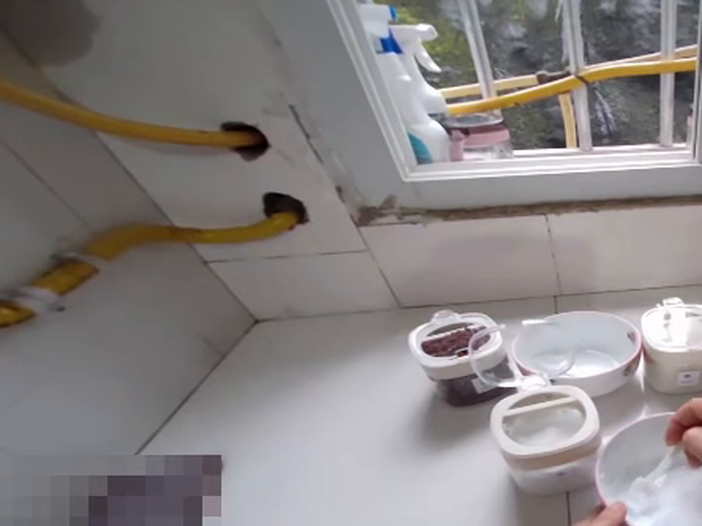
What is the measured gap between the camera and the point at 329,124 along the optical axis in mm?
580

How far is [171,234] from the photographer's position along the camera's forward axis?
25.35 inches

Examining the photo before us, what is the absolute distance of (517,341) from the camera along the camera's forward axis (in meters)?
0.467

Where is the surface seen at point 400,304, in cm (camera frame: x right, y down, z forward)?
(4.9, 6.6, 68.2)

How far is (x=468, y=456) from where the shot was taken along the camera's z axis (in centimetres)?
41.5

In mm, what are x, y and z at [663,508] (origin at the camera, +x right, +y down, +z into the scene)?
(179, 219, 270)

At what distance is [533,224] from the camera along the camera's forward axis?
551mm

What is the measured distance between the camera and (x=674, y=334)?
1.161 ft

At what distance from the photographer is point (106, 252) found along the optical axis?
0.585m

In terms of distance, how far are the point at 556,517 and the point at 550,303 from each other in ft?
1.143

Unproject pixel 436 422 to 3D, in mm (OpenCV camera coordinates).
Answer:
(60, 189, 469)

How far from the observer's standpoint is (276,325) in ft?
2.439

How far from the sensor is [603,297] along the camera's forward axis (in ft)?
1.902
